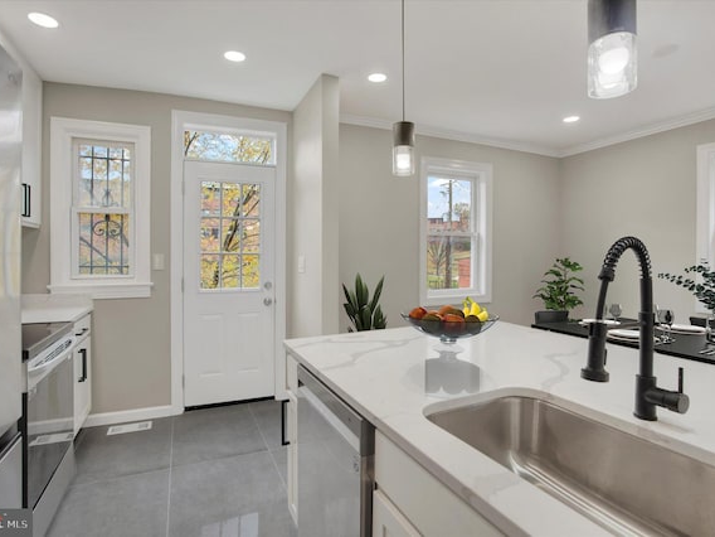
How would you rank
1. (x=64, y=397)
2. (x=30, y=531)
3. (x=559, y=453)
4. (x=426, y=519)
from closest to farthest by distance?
(x=426, y=519)
(x=559, y=453)
(x=30, y=531)
(x=64, y=397)

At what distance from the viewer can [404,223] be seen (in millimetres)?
4168

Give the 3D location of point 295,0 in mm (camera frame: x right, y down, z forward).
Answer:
(-330, -1410, 2098)

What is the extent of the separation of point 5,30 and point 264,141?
1827 mm

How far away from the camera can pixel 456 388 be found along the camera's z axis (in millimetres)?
1129

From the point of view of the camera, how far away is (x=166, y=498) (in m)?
2.10

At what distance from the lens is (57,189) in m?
2.93

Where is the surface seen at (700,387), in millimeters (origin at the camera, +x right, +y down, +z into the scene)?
(962, 334, 1145)

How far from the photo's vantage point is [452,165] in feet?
14.6

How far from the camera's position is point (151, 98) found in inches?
125

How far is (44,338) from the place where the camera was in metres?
1.71

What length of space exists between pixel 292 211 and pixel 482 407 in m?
2.80

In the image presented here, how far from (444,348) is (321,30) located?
6.52 ft

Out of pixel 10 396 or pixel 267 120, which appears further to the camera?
pixel 267 120

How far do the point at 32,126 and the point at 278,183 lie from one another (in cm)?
177

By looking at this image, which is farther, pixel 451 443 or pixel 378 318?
pixel 378 318

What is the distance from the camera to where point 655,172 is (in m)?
4.21

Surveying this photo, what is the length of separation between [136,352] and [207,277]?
2.60ft

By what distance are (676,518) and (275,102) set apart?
3.48 meters

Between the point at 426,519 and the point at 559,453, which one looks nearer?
the point at 426,519

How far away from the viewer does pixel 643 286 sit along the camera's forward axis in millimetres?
914

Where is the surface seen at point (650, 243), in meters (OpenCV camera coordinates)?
(3.05, -0.26, 4.24)

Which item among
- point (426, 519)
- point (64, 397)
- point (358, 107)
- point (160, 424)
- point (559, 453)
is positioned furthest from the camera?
point (358, 107)
